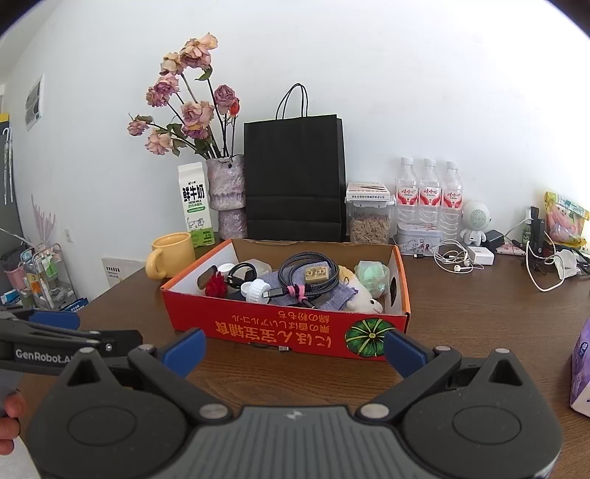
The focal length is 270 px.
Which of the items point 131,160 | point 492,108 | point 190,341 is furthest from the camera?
point 131,160

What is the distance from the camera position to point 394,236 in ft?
2.160

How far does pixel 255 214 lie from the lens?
0.723 meters

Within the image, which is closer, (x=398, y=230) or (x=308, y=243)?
(x=308, y=243)

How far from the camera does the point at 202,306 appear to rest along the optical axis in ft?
1.126

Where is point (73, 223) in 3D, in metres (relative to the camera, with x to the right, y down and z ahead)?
(-1.295, -0.249, 1.199)

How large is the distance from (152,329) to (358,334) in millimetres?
314

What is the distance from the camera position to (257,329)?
0.334 meters

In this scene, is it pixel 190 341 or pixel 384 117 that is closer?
pixel 190 341

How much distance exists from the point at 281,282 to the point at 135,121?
0.676 meters

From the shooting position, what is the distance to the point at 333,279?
0.379 meters

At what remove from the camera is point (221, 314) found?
339 millimetres

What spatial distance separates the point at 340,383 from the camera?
285mm

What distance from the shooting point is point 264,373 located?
0.305m

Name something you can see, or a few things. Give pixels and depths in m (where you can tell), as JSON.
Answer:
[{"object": "coiled grey cable", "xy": [308, 271]}, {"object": "red cardboard box", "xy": [280, 328], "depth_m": 0.324}, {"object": "plush toy", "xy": [361, 299], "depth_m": 0.355}, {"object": "purple pack", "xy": [581, 369]}]

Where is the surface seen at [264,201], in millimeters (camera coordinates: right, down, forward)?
(-80, -169, 701)

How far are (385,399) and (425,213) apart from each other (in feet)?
2.235

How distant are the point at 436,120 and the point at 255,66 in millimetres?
540
